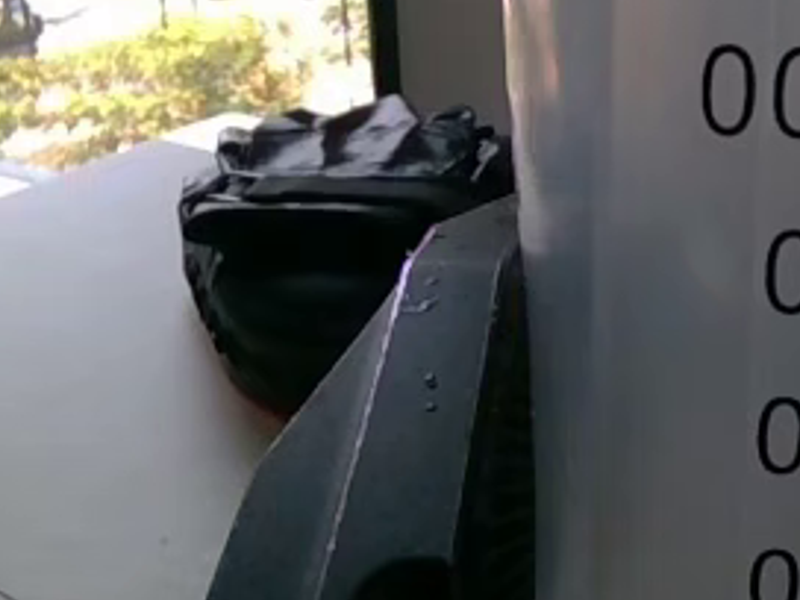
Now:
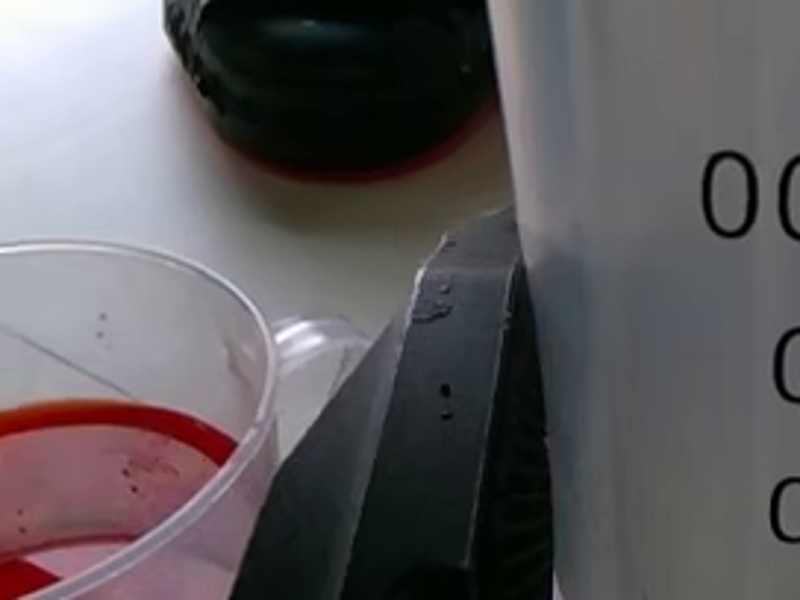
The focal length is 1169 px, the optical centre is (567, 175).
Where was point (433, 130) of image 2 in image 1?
hidden
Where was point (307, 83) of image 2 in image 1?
[318, 339]
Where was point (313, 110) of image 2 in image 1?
[325, 365]
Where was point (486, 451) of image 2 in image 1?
on the gripper
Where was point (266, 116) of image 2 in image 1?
[280, 373]
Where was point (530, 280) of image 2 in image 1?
on the gripper
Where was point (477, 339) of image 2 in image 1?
on the gripper
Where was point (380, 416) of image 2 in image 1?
on the gripper
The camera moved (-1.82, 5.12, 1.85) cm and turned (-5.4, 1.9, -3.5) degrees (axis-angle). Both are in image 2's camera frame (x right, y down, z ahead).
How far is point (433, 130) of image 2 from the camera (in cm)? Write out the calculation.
Same point in image 1: hidden, so can't triangulate
Depth by eye ≈ 50.4 cm
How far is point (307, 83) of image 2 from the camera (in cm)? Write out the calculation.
Same point in image 1: (318, 339)
Lens distortion: small
With the camera's turn undone = (318, 339) rotated by (5.4, -1.9, 3.5) degrees = (273, 212)
Disparity in y = 212 - 83 = 129 px
Pixels from centre = 212 - 175 = 37 px
Depth = (focal length * move down - pixels from centre * move ahead) / disparity = (1169 * 5.12 - 37 * 1.85) / 129 = (5985.28 - 68.45) / 129 = 5916.83 / 129 = 45.9 cm
